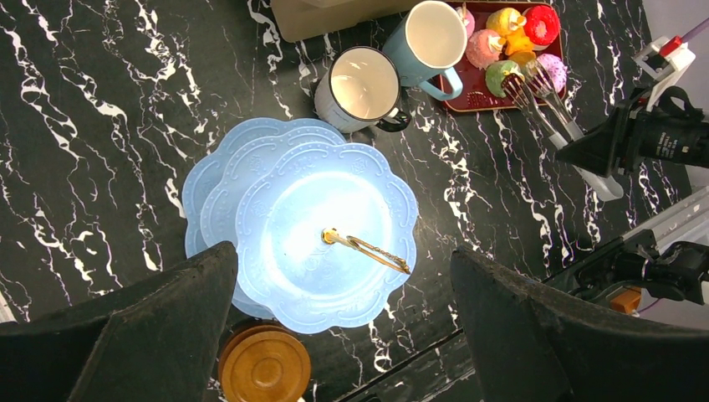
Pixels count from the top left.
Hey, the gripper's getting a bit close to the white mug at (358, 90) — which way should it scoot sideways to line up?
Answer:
right
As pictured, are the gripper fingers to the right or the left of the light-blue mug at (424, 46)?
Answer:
left
